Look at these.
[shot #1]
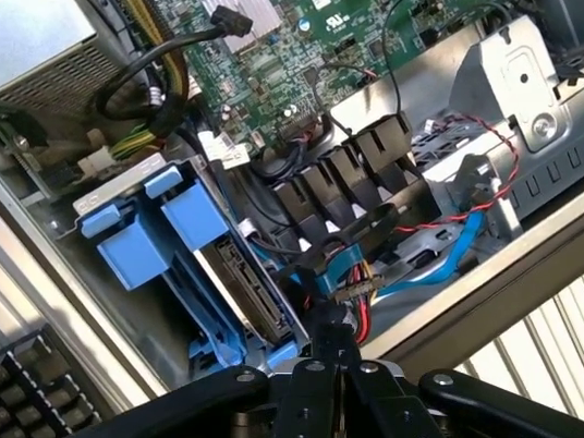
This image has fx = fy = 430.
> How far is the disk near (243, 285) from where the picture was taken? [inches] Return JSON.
{"value_in": 8.5}
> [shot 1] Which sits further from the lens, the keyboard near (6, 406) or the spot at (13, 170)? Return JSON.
{"value": "keyboard near (6, 406)"}
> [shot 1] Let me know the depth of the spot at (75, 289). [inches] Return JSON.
{"value_in": 7.1}
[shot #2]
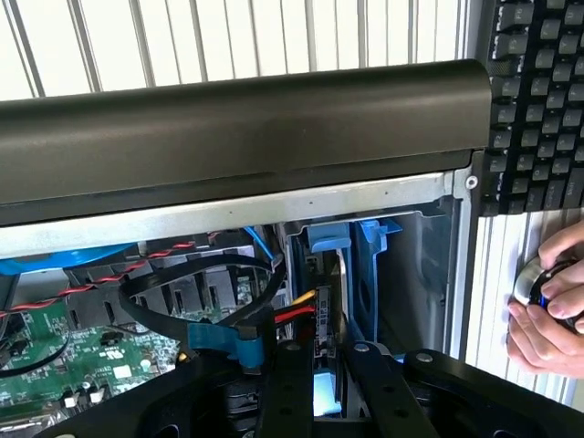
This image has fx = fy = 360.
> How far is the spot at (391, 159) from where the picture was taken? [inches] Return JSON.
{"value_in": 5.0}
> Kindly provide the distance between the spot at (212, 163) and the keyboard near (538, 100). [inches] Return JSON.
{"value_in": 10.8}
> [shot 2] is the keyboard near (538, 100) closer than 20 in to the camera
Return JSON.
{"value": true}
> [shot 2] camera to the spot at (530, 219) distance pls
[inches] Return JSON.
{"value_in": 13.7}
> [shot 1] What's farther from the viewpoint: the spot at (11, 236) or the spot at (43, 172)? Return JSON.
{"value": "spot at (11, 236)"}
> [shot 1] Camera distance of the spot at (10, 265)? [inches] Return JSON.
{"value_in": 13.2}
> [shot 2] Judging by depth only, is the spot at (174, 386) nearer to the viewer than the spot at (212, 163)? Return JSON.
{"value": true}
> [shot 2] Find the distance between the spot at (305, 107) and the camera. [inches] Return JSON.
{"value_in": 4.6}
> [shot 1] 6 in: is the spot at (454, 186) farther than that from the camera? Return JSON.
{"value": true}
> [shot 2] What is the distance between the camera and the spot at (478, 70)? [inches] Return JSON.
{"value_in": 4.9}
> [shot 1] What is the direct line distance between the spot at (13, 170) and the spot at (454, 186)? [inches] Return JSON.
{"value_in": 9.4}
